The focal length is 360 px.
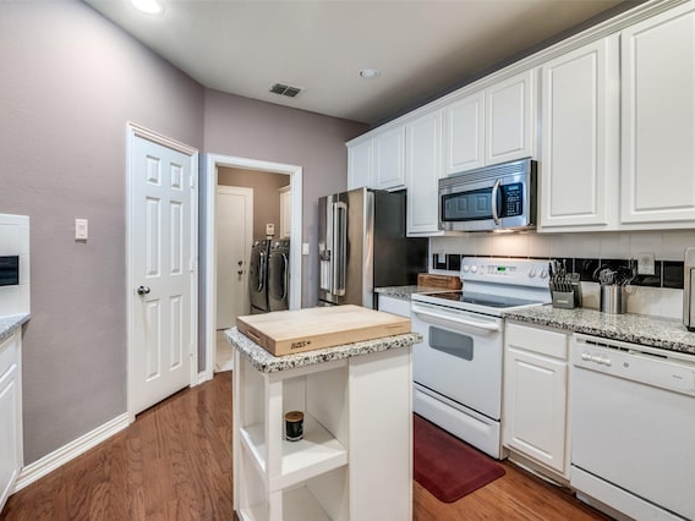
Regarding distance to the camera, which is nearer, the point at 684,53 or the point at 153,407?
the point at 684,53

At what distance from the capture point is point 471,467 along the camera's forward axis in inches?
80.4

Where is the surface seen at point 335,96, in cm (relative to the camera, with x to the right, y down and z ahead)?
(-11, -157, 346)

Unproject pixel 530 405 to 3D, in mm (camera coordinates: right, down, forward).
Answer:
(980, 776, 1943)

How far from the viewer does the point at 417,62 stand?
9.32 feet

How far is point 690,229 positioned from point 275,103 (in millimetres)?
3335

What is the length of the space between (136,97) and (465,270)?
109 inches

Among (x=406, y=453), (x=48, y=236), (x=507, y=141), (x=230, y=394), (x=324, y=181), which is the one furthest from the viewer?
(x=324, y=181)

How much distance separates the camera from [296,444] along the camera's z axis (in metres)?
1.34

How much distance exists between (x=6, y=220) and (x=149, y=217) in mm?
919

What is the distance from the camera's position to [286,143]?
146 inches

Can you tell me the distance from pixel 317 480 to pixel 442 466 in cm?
89

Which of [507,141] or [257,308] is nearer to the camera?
[507,141]

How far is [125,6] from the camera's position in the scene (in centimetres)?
217

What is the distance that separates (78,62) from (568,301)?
3204 millimetres

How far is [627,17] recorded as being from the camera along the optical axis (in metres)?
1.80

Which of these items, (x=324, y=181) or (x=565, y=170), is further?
(x=324, y=181)

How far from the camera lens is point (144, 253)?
8.66 feet

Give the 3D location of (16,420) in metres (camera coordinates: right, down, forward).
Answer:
(-1.62, 0.78, 1.78)

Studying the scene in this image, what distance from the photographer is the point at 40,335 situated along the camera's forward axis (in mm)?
1957

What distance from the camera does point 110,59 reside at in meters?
2.31

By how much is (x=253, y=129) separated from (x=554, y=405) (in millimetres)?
3279

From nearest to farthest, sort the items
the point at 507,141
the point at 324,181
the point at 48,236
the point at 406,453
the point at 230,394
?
the point at 406,453
the point at 48,236
the point at 507,141
the point at 230,394
the point at 324,181
